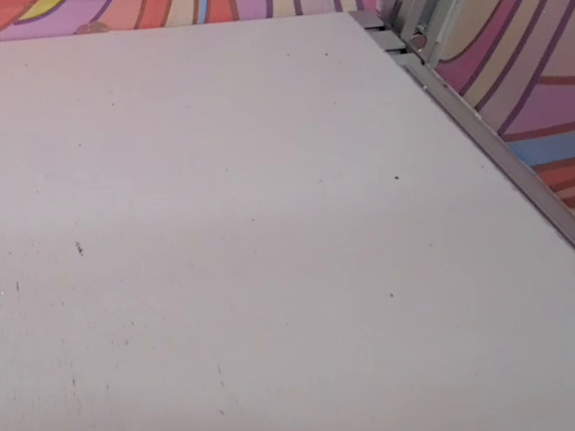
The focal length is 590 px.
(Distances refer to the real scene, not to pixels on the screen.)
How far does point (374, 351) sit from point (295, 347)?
1.14 inches

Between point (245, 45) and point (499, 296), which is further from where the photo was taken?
point (245, 45)

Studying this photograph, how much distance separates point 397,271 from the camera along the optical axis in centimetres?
27.7

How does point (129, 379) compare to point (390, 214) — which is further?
point (390, 214)

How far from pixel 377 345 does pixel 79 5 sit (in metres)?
0.295

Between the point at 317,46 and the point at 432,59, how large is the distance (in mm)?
83

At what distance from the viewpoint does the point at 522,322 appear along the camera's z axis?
273 mm

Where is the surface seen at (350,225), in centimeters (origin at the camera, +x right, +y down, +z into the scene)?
(2.4, 0.4, 29.1)

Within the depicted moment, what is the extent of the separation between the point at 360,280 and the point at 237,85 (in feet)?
0.480

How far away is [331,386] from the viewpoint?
225 mm

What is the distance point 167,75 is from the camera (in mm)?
353

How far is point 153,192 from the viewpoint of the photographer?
10.83 inches

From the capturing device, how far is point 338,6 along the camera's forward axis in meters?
0.484

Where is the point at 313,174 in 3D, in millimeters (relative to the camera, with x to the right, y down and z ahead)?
(9, -19, 313)

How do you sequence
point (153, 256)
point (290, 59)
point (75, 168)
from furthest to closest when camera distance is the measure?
point (290, 59), point (75, 168), point (153, 256)

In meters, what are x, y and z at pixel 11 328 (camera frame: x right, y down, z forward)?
(-0.101, 0.040, 0.202)

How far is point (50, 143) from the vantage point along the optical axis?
0.285m

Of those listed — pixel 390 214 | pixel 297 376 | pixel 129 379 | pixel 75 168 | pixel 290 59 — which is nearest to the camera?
pixel 129 379

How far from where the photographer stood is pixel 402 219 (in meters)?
0.303

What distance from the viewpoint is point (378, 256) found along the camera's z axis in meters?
0.280

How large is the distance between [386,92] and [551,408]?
0.194 m

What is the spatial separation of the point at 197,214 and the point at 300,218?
0.046 m

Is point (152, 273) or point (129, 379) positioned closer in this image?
point (129, 379)
